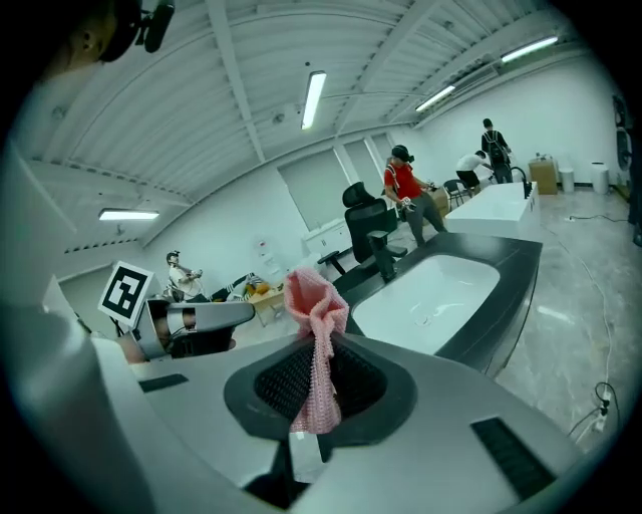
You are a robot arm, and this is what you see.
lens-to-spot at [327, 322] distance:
0.10 m
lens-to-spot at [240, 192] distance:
2.97 m
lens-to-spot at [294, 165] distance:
3.18 m
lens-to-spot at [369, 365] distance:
0.06 m
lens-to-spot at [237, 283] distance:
3.22 m
